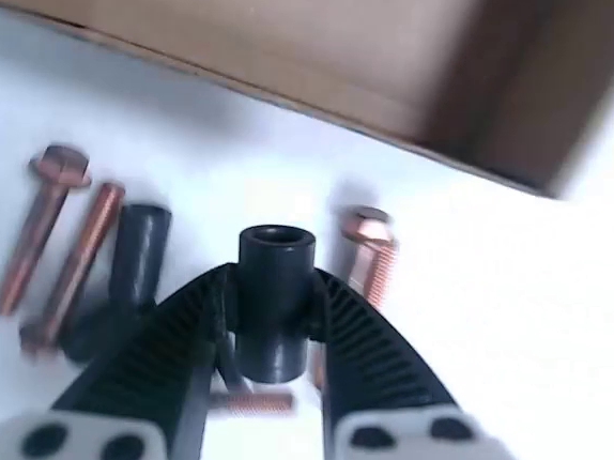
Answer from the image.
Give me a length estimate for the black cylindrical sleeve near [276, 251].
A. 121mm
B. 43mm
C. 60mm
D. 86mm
B. 43mm

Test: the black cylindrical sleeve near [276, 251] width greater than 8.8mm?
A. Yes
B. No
A. Yes

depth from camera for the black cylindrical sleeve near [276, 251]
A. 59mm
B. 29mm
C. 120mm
C. 120mm

